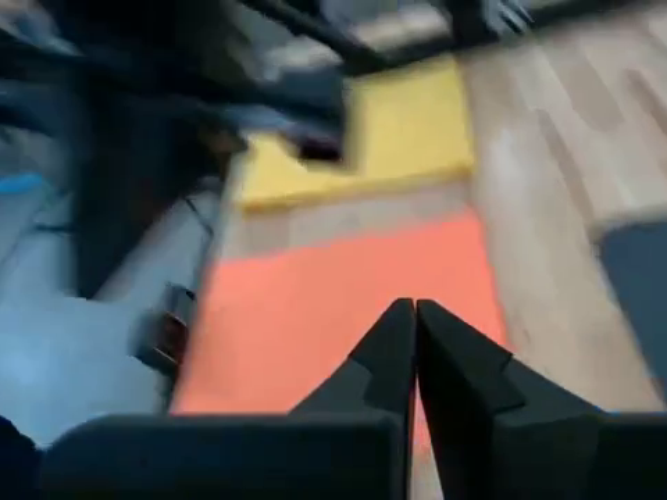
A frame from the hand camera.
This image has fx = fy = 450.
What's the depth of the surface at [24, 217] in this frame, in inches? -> 110.1
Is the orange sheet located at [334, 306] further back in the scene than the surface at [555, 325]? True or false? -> true
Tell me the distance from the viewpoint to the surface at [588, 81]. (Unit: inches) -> 21.1
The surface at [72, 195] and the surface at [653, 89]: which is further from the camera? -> surface at [653, 89]
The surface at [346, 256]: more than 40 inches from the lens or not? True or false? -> false
